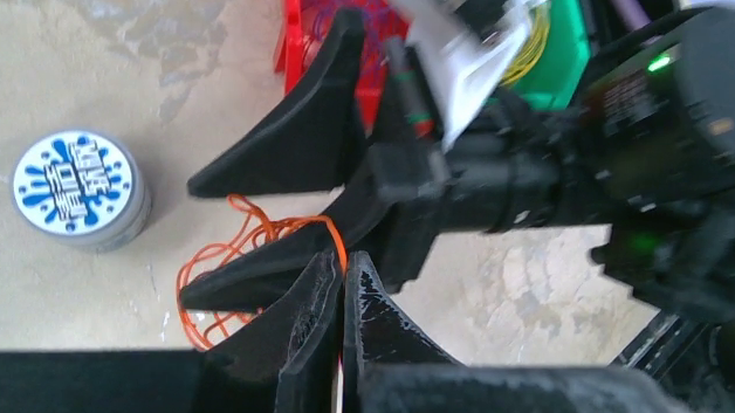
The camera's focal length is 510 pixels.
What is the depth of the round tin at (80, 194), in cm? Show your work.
Actual size ~ 6.1 cm
Opposite edges: (58, 239), (109, 138)
Size in the image = sqrt((109 - 58)**2 + (239 - 138)**2) = 113 px
Depth = focal length * actual size / size in the image = 510 * 6.1 / 113 = 27.5 cm
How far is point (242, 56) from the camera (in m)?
0.396
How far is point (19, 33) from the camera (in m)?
0.348
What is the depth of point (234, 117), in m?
0.383
